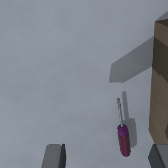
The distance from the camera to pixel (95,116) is eighteen centimetres.
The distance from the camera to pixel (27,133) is nineteen centimetres.
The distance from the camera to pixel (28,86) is sixteen centimetres.
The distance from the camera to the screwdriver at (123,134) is seventeen centimetres.
